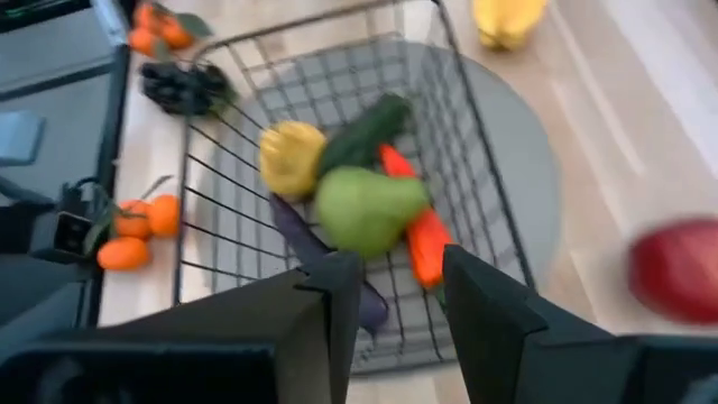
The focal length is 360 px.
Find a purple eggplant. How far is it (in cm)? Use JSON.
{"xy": [310, 248], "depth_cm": 33.0}
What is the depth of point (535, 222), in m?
0.329
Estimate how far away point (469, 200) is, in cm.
34.7
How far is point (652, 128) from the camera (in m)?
0.343
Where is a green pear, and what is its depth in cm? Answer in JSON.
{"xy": [370, 203], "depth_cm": 28.4}
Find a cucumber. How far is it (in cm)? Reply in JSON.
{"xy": [375, 128], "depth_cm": 35.4}
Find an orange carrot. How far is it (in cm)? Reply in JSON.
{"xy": [427, 233], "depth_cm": 30.5}
